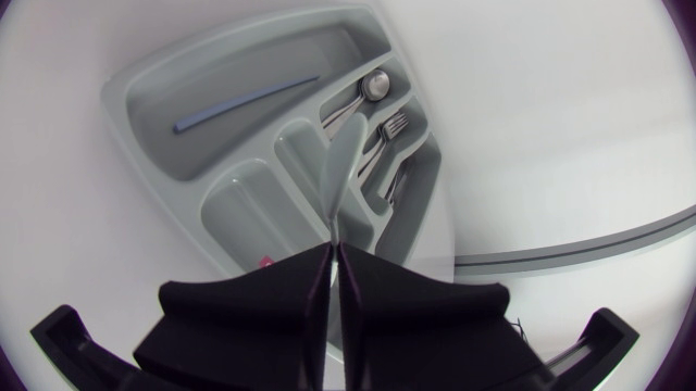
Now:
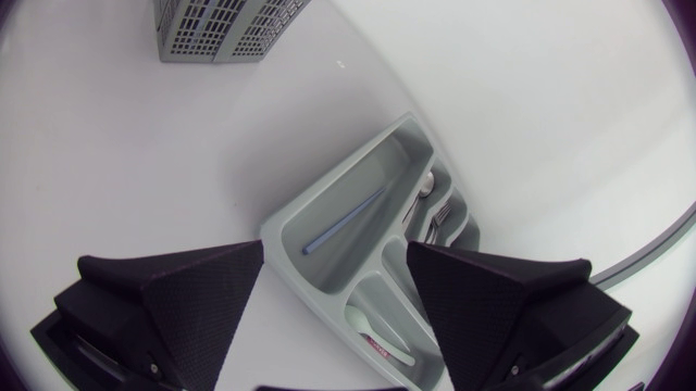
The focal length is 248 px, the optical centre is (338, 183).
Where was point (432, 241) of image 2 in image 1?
[375, 154]
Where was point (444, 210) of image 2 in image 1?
[399, 122]
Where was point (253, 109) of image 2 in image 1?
out of view
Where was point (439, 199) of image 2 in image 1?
[391, 104]
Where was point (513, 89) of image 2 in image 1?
[502, 18]
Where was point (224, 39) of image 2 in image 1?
out of view
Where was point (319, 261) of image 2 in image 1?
[194, 143]
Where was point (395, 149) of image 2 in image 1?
[344, 41]
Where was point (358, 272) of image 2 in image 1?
[229, 156]
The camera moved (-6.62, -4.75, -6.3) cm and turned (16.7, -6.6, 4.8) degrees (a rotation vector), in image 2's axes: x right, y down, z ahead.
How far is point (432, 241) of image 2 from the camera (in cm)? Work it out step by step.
In image 1: (375, 154)
Lens distortion: too large to triangulate
Estimated depth ≈ 37.4 cm
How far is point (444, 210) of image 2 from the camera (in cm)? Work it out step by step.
In image 1: (399, 122)
Lens distortion: too large to triangulate
Estimated depth ≈ 43.6 cm
